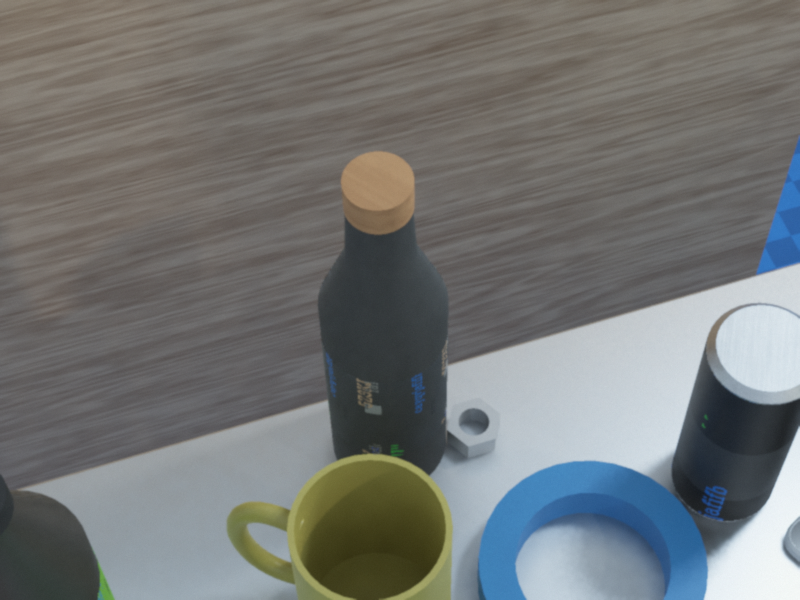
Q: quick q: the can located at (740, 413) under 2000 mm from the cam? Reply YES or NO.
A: YES
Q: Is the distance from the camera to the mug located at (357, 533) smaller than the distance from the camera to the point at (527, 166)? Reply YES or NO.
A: YES
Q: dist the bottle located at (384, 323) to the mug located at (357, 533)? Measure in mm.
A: 134 mm
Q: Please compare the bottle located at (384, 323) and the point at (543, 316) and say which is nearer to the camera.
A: The nearer one is the bottle located at (384, 323).
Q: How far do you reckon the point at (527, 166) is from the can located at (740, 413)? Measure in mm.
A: About 454 mm apart.
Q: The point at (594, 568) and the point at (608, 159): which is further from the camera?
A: The point at (608, 159), by depth.
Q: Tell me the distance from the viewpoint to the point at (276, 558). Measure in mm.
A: The point at (276, 558) sits about 793 mm away.
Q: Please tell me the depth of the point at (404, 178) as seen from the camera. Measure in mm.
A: 666 mm or so.
